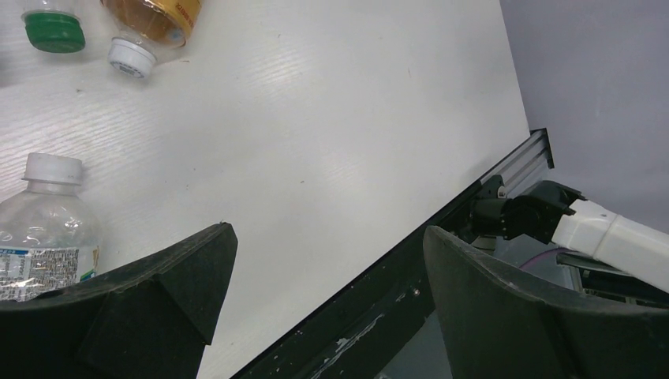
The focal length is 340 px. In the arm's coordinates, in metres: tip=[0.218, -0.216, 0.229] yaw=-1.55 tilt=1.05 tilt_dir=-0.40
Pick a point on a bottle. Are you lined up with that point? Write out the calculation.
Bottle: pixel (50, 227)
Spot straight below the gripper: (204, 214)
Gap right in the picture ≈ -0.111 m
Gap up in the picture ≈ -0.005 m
Picture right, in the arm's axes = (cos(yaw), sin(yaw)) = (cos(-1.55), sin(-1.55)) = (0.021, -1.000)
Picture up, in the arm's axes = (-sin(yaw), cos(yaw)) = (1.000, 0.021)
Move = gap right * picture right + gap up * picture up = -0.111 * (0.021, -1.000) + (-0.005) * (1.000, 0.021) = (-0.007, 0.111) m
Goal = tip + move = (0.218, -0.216) + (-0.007, 0.111) = (0.211, -0.105) m
Distance to move = sqrt((-0.007)^2 + 0.111^2) = 0.111 m
Lined up (within 0.02 m)? 0.111 >= 0.02, so no
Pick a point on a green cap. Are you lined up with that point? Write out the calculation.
Green cap: pixel (54, 31)
Spot straight below the gripper: (204, 214)
Gap right in the picture ≈ -0.113 m
Gap up in the picture ≈ 0.129 m
Picture right, in the arm's axes = (cos(yaw), sin(yaw)) = (cos(-1.55), sin(-1.55)) = (0.021, -1.000)
Picture up, in the arm's axes = (-sin(yaw), cos(yaw)) = (1.000, 0.021)
Move = gap right * picture right + gap up * picture up = -0.113 * (0.021, -1.000) + 0.129 * (1.000, 0.021) = (0.127, 0.116) m
Goal = tip + move = (0.218, -0.216) + (0.127, 0.116) = (0.345, -0.100) m
Distance to move = sqrt(0.127^2 + 0.116^2) = 0.172 m
Lined up (within 0.02 m)? 0.172 >= 0.02, so no
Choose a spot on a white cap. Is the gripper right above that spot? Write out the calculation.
White cap: pixel (52, 169)
Spot straight below the gripper: (204, 214)
Gap right in the picture ≈ -0.112 m
Gap up in the picture ≈ 0.033 m
Picture right, in the arm's axes = (cos(yaw), sin(yaw)) = (cos(-1.55), sin(-1.55)) = (0.021, -1.000)
Picture up, in the arm's axes = (-sin(yaw), cos(yaw)) = (1.000, 0.021)
Move = gap right * picture right + gap up * picture up = -0.112 * (0.021, -1.000) + 0.033 * (1.000, 0.021) = (0.031, 0.113) m
Goal = tip + move = (0.218, -0.216) + (0.031, 0.113) = (0.249, -0.103) m
Distance to move = sqrt(0.031^2 + 0.113^2) = 0.117 m
Lined up (within 0.02 m)? 0.117 >= 0.02, so no
